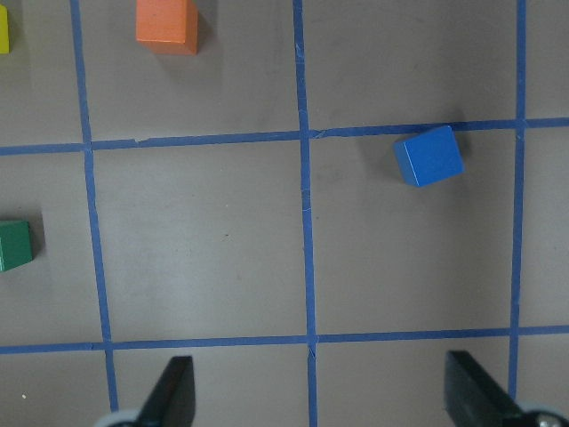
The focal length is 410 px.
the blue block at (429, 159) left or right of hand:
right
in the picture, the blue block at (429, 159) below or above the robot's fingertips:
above
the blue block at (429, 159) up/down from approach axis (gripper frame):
up by 8.8cm
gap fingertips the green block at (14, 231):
43.5cm
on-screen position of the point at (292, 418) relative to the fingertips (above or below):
below
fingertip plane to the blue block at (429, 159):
25.9cm
